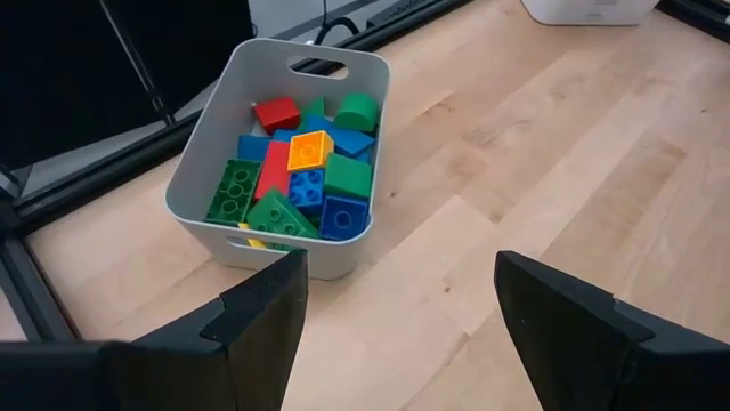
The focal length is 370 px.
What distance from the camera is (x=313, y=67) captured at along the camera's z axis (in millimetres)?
421

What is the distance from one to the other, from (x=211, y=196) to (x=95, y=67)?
1.250m

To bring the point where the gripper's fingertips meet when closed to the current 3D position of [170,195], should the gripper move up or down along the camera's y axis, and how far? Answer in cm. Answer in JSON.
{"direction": "up", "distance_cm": 2.8}

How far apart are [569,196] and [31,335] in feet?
1.505

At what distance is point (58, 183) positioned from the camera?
0.312 m

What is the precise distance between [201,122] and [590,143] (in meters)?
0.400

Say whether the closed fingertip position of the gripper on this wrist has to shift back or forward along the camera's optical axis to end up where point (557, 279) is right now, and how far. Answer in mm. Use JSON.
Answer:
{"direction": "back", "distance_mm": 26}

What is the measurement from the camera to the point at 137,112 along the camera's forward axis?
137.6cm

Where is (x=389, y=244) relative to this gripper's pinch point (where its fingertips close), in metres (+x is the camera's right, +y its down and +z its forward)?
(0.009, 0.012, 0.216)

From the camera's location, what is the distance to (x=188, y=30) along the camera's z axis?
1.359 m

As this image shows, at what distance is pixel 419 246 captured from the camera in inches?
12.89

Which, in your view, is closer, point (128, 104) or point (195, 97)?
point (128, 104)

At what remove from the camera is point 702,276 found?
0.334 meters

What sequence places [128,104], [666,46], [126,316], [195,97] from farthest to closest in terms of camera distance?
[195,97] > [128,104] > [666,46] > [126,316]

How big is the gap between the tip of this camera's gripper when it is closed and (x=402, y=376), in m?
0.192

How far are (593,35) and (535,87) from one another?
174 mm

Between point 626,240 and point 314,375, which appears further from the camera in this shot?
point 626,240

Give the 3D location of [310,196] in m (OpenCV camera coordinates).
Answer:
(-0.046, -0.010, 0.295)

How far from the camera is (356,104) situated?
34.6 centimetres

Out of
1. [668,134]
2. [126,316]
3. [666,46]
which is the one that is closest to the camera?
[126,316]

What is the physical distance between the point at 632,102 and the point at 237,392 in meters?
0.556

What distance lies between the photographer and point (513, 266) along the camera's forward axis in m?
0.095

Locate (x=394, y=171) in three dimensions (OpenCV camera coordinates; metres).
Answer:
(0.026, -0.037, 0.369)

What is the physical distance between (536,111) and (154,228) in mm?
422

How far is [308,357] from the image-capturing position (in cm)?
27.2

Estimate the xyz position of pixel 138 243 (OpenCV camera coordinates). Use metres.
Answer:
(-0.193, 0.029, 0.308)
